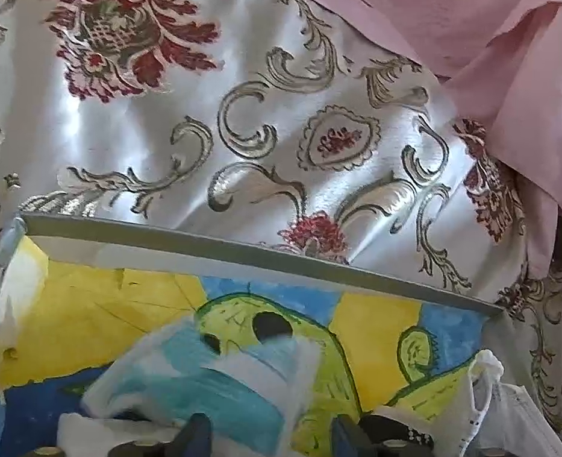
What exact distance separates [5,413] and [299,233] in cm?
20.0

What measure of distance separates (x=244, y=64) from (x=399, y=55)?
0.195 meters

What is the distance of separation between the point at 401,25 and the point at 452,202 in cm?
39.9

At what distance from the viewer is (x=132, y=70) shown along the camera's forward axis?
29.6 centimetres

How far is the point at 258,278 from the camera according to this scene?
26.4 cm

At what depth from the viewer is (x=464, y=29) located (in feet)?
2.032

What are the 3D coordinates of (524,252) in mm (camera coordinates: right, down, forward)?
(253, 15, 422)

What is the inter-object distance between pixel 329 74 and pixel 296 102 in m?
0.055

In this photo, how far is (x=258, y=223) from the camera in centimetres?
28.2

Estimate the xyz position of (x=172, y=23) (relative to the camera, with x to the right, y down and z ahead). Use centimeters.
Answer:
(-8.2, -16.5, 32.4)

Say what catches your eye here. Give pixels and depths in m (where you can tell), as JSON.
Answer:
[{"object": "shallow grey tray", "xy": [244, 249], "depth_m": 0.252}, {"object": "blurred teal-and-white face mask", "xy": [208, 384]}]

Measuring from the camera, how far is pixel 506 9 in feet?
1.840

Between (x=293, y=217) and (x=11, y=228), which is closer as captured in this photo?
(x=11, y=228)

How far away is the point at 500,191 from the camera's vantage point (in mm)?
429

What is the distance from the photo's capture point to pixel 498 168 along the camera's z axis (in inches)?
17.96

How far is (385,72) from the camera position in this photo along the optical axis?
1.346 ft

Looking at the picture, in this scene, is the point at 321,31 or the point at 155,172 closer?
the point at 155,172

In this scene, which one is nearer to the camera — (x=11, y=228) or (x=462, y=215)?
(x=11, y=228)
